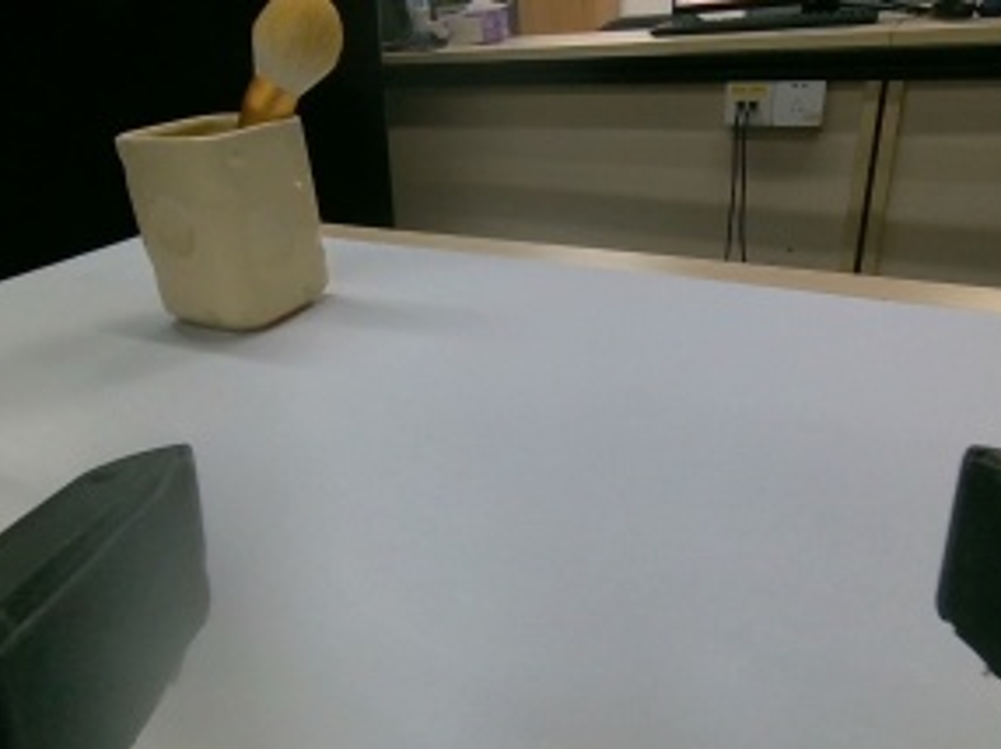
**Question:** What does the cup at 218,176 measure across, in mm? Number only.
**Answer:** 97

